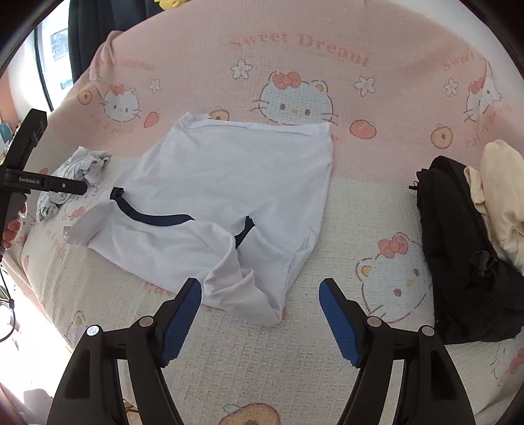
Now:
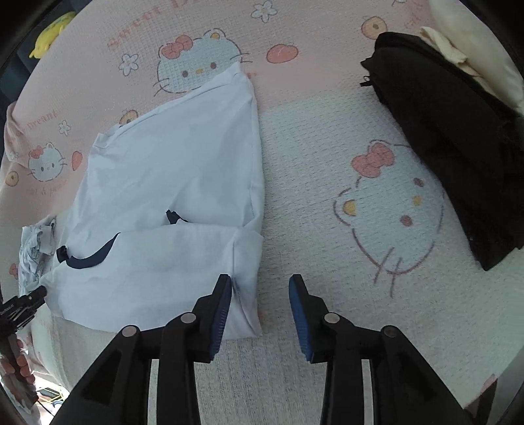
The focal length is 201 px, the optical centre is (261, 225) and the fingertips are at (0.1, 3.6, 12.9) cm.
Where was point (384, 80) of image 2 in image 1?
[426, 191]
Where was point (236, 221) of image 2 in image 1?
[294, 248]
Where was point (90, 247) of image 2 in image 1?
[155, 206]
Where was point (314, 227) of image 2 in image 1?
[340, 272]
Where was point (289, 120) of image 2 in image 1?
[350, 193]
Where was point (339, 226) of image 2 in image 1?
[355, 278]
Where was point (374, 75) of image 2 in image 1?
[421, 183]
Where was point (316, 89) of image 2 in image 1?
[377, 176]
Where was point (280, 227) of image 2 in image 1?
[319, 263]
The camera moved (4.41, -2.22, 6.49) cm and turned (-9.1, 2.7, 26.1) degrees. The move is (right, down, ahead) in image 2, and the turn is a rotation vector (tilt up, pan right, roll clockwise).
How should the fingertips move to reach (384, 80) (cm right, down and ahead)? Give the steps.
Same point in image 1: (426, 191)
Lens distortion: too large to triangulate
Depth ≈ 13.6 cm
Right of the camera ≈ 12.6 cm
Down from the camera ≈ -14.8 cm
From the fingertips = (right, down, depth) - fingertips = (12.6, -14.8, 13.6) - (0.1, 3.6, 12.9) = (12.5, -18.4, 0.7) cm
Would the fingertips close on that exact spot? no
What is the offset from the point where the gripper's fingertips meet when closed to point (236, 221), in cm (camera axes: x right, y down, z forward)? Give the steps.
Same point in image 1: (294, 248)
Lens distortion: small
Corrected for the turn = (294, 248) rotated by (9.1, -2.7, -26.1) degrees = (284, 202)
Shift in x = 284 - 236 = 48 px
Pixels from centre = 284 - 261 = 23 px
Depth = (focal length * move right - pixels from centre * move ahead) / shift = (201 * 4.41 - 23 * 6.49) / 48 = (886.41 - 149.27) / 48 = 737.14 / 48 = 15.4 cm
Right of the camera = (x - centre x) * depth / focal length = (236 - 261) * 15.4 / 201 = -1.9 cm
Down from the camera = (y - centre y) * depth / focal length = (221 - 225) * 15.4 / 201 = -0.3 cm
From the fingertips = (right, down, depth) - fingertips = (-1.9, -0.3, 15.4) - (0.1, 3.6, 12.9) = (-2.0, -3.9, 2.5) cm
Would the fingertips close on that exact spot? no
